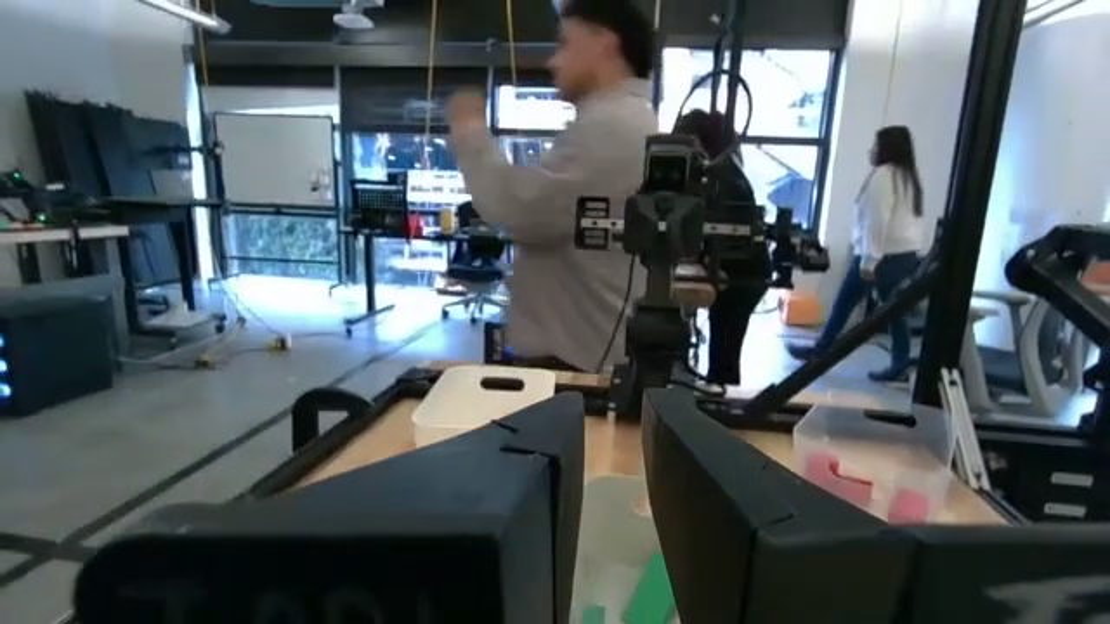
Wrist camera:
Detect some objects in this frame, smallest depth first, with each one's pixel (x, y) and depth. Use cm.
1. white plastic bin: [618, 538]; 46.7 cm
2. pink block: [907, 507]; 53.4 cm
3. clear plastic bin: [873, 434]; 68.8 cm
4. white plastic bin: [463, 397]; 72.1 cm
5. office chair: [1043, 368]; 200.7 cm
6. black computer case: [52, 351]; 275.9 cm
7. office chair: [153, 304]; 403.4 cm
8. office chair: [474, 262]; 410.6 cm
9. computer monitor: [429, 189]; 418.7 cm
10. computer monitor: [519, 108]; 462.2 cm
11. whiteboard: [267, 158]; 470.5 cm

